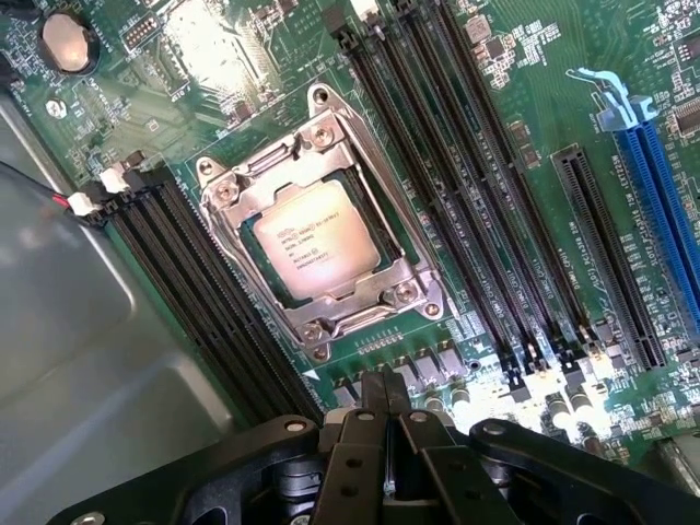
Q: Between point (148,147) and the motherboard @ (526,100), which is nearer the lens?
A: the motherboard @ (526,100)
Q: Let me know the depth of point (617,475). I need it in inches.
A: 3.3 inches
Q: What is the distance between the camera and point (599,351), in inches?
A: 6.2 inches
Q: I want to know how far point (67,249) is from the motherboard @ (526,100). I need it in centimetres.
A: 19.2 centimetres
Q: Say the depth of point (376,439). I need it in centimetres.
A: 9.9 centimetres
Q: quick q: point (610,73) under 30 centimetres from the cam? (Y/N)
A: Y
